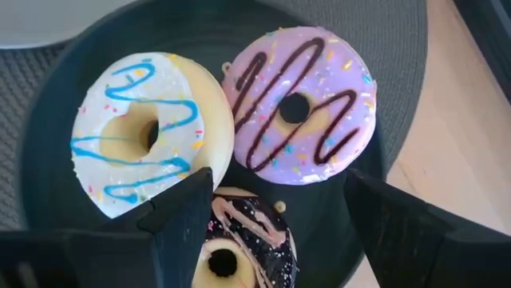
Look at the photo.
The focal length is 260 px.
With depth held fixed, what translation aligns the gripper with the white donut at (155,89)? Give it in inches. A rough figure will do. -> Left by 2 in, then up by 2 in
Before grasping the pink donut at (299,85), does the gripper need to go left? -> No
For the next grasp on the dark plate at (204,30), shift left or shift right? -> Left
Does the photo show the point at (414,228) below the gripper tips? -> Yes
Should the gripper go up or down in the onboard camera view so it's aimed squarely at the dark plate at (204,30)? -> Up
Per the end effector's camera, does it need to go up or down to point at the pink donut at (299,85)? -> Up
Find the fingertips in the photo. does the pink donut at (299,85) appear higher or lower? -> Higher
